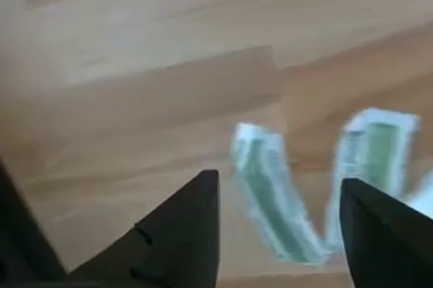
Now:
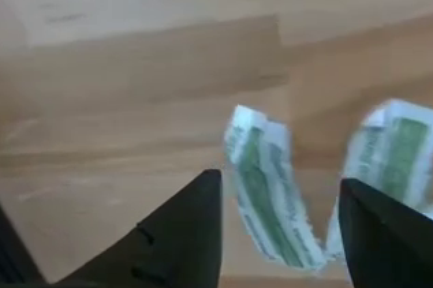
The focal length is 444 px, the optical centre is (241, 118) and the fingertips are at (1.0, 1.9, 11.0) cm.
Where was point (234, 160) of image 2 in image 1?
[240, 169]
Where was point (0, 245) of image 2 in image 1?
[41, 262]
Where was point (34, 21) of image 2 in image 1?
[70, 65]
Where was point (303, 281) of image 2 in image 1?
[308, 276]
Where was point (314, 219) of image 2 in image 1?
[313, 216]
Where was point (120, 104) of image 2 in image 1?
[142, 129]
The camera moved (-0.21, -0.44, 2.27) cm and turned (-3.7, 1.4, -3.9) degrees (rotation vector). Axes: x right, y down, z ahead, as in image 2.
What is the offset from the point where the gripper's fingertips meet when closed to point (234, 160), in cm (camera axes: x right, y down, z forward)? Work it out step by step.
Same point in image 1: (240, 169)
Lens distortion: small
Without the rotation = (240, 169) rotated by (3.7, -1.4, 3.9) degrees = (227, 140)
Parallax in y = 140 - 160 = -20 px
Pixels from centre = 140 - 118 = 22 px
Depth = (focal length * move down - pixels from centre * move ahead) / parallax = (444 * (-0.44) - 22 * 2.27) / (-20) = (-195.36 - 49.94) / (-20) = -245.3 / (-20) = 12.3 cm
Right of the camera = (x - centre x) * depth / focal length = (234 - 241) * 12.3 / 444 = -0.2 cm
Down from the camera = (y - centre y) * depth / focal length = (160 - 118) * 12.3 / 444 = 1.2 cm
From the fingertips = (right, down, depth) - fingertips = (-0.2, 1.2, 12.3) - (1.0, 1.9, 11.0) = (-1.2, -0.7, 1.3) cm
If I closed now, would that point be between the fingertips? maybe
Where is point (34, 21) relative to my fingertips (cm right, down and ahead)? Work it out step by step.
Same point in image 1: (70, 65)
Lens distortion: small
Without the rotation = (70, 65) rotated by (3.7, -1.4, 3.9) degrees = (61, 23)
Parallax in x = 61 - 34 = 27 px
Pixels from centre = 61 - 241 = -180 px
Depth = (focal length * move right - pixels from centre * move ahead) / parallax = (444 * (-0.21) - (-180) * 2.27) / 27 = (-93.24 - (-408.6)) / 27 = 315.36 / 27 = 11.7 cm
Right of the camera = (x - centre x) * depth / focal length = (34 - 241) * 11.7 / 444 = -5.5 cm
Down from the camera = (y - centre y) * depth / focal length = (21 - 118) * 11.7 / 444 = -2.6 cm
From the fingertips = (right, down, depth) - fingertips = (-5.5, -2.6, 11.7) - (1.0, 1.9, 11.0) = (-6.5, -4.5, 0.7) cm
If I closed now, would that point be between the fingertips? no
